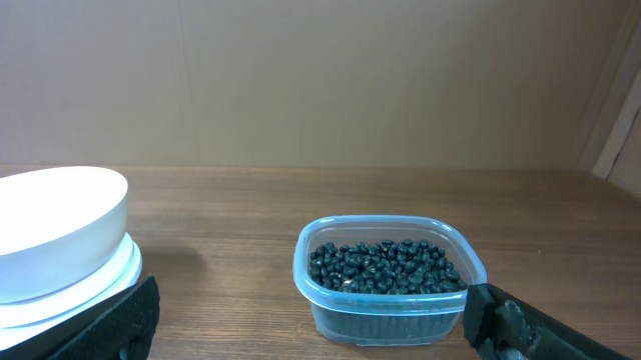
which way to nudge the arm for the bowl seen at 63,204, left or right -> left
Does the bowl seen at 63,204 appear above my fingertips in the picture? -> yes
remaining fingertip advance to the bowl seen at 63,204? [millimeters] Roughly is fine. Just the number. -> 253
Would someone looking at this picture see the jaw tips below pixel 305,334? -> no
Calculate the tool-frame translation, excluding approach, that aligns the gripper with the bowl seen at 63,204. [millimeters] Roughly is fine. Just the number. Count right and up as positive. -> (-295, -110)
